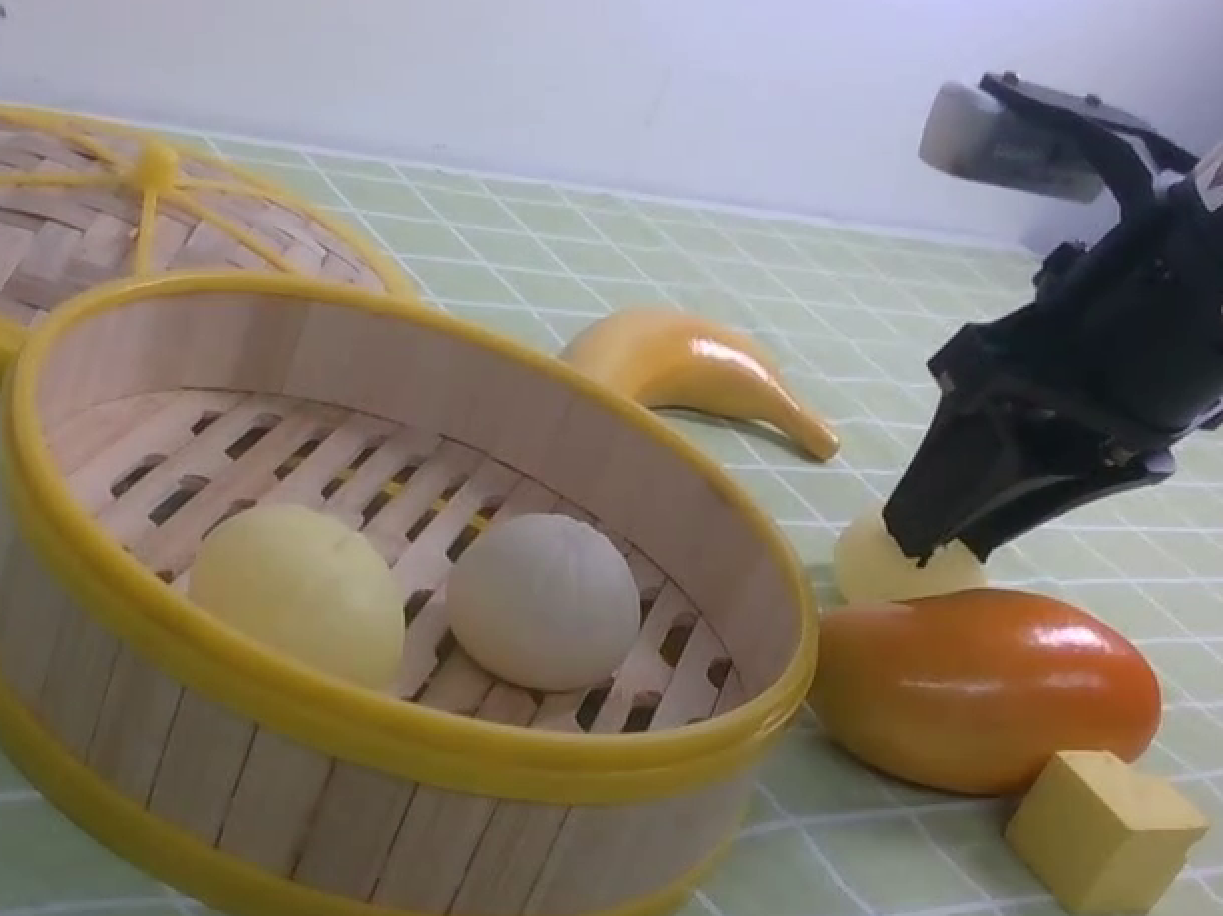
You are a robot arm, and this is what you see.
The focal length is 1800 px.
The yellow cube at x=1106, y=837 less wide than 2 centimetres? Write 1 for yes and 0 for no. 0
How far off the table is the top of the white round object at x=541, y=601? About 6.7 centimetres
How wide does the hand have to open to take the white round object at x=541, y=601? About 4.9 centimetres
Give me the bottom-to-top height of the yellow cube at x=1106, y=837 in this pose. About 3.9 centimetres
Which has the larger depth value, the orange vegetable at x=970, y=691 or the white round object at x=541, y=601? The orange vegetable
